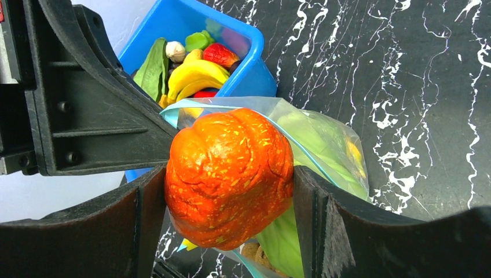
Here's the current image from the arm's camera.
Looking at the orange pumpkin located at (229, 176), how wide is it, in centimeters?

That'd be about 6.7 centimeters.

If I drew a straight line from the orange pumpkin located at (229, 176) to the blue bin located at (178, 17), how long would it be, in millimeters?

About 582 millimeters apart.

